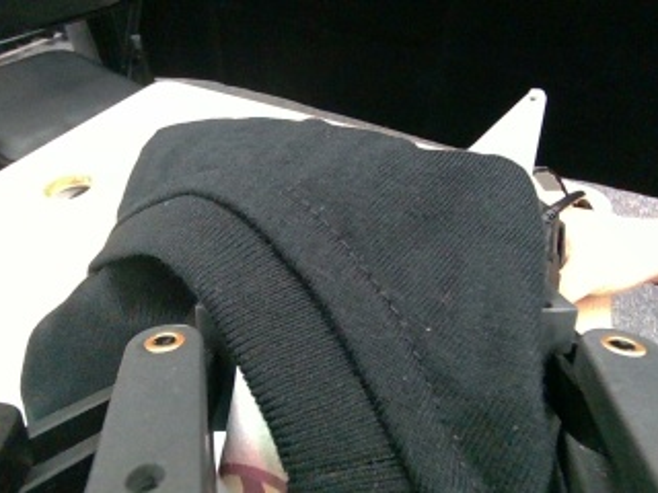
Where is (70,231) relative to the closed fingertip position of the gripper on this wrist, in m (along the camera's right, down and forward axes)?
(-0.250, -0.022, 0.300)

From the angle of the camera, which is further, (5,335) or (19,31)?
(19,31)

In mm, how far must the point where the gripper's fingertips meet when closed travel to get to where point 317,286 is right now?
49

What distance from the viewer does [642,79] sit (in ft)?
3.430

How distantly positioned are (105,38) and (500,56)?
121.1cm

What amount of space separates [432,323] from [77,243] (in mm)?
414

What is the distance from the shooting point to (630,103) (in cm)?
108.7

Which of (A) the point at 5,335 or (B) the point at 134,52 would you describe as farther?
(B) the point at 134,52

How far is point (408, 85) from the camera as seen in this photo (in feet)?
4.172

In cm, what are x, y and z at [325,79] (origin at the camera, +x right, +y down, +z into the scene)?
(-1.0, -51.9, 138.1)

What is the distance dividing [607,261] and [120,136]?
51.9 cm

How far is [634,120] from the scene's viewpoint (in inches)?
43.60

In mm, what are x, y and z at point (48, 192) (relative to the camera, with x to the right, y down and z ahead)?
(-289, -56, 456)

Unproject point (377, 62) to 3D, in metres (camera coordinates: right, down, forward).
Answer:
(0.137, -0.524, 1.269)

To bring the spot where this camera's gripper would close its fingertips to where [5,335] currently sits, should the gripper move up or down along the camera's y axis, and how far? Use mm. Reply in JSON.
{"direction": "down", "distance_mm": 59}

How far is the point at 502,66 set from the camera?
3.740 feet

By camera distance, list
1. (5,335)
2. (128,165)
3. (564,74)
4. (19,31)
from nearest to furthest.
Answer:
(5,335)
(128,165)
(19,31)
(564,74)

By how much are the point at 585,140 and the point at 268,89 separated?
977mm

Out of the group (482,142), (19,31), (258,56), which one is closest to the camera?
(482,142)

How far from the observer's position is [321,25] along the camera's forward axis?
4.198ft

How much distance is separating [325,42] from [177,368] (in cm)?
138.5

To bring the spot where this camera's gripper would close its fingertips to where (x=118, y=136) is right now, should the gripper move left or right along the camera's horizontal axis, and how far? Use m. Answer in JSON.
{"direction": "left", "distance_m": 0.264}

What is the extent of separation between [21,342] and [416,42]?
3.781 ft

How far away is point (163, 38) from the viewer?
1572mm

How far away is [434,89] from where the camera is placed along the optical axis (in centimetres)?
124.2

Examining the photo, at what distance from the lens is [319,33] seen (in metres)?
1.299

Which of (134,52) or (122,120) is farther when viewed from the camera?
(134,52)
